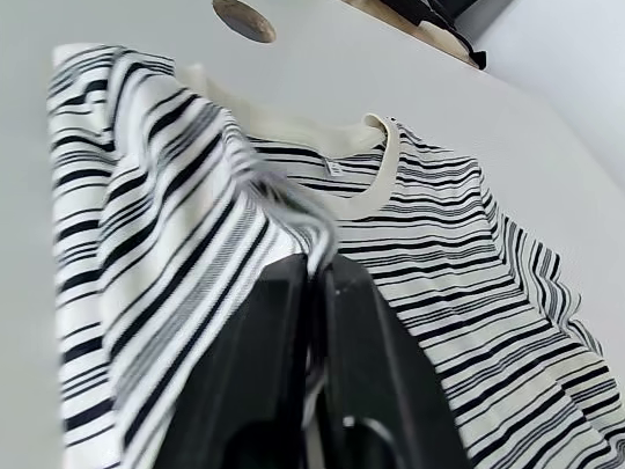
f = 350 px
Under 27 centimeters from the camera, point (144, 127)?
yes
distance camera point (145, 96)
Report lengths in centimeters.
14.8 centimeters from the camera.
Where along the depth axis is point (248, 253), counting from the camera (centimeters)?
It's roughly 11.7 centimeters from the lens.
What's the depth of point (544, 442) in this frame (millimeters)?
About 182 millimeters from the camera.
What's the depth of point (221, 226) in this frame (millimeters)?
The depth is 131 millimeters.
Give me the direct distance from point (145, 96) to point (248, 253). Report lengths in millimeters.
It comes to 84 millimeters.
